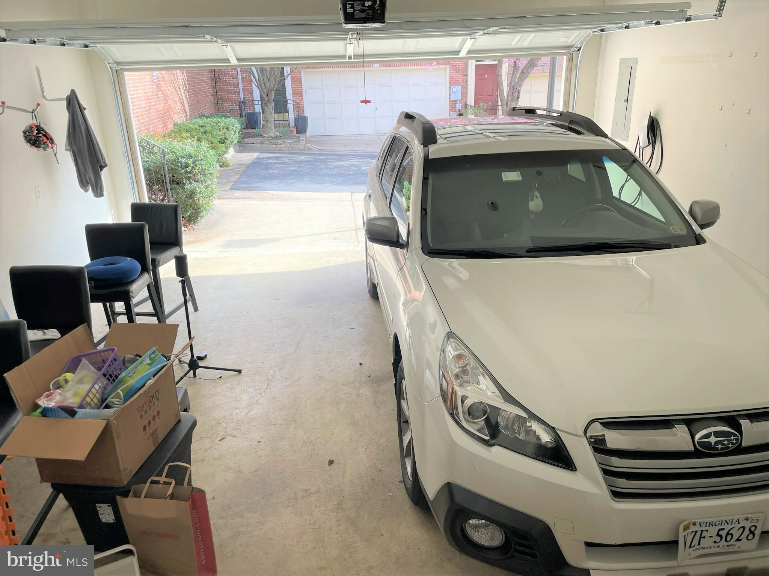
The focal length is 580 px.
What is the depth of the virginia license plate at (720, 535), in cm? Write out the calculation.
Endpoints: (678, 542), (762, 527)
Physical size ≈ 27.7 cm
Size in pixels = √((762 − 678)² + (542 − 527)²) = 85 px
Depth = focal length × physical size ÷ size in pixels = 580 × 27.7 ÷ 85 = 189.0 cm
